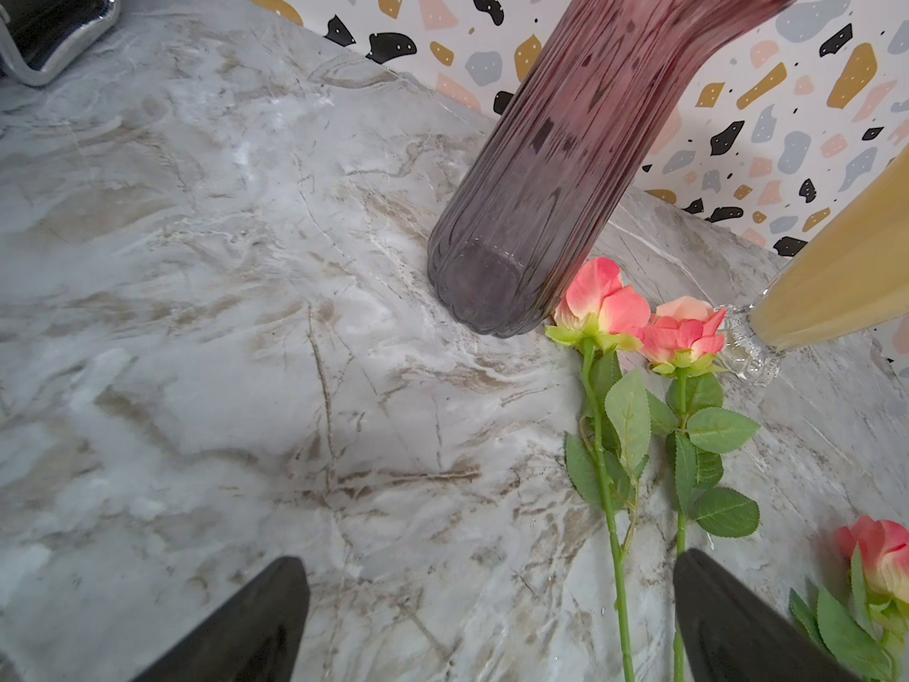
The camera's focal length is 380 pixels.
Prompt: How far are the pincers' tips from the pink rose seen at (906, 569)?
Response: 0.378 m

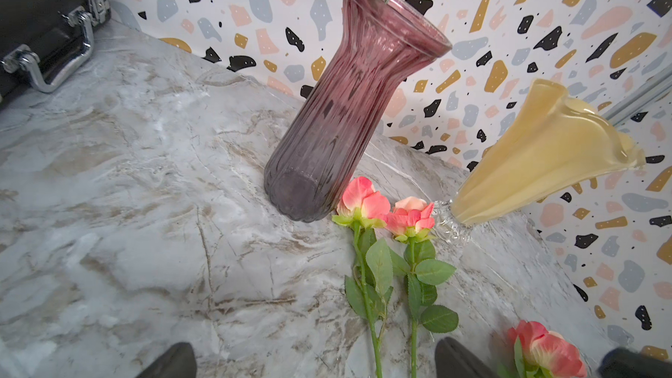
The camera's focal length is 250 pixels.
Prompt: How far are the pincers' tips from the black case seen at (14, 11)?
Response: 0.376 m

